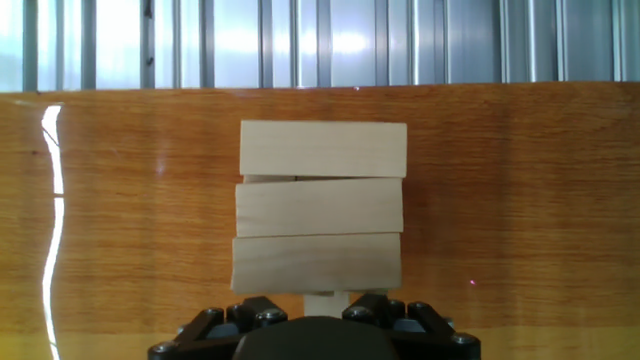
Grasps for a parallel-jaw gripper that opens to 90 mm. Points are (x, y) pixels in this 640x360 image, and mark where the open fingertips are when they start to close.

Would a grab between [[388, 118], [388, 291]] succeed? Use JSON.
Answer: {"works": true}

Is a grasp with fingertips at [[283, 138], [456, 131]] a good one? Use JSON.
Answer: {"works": false, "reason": "finger_hits_object"}

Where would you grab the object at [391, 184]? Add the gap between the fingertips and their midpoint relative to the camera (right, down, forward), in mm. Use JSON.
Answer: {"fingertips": [[231, 216], [406, 219]], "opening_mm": 90, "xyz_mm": [-2, 22, 232]}

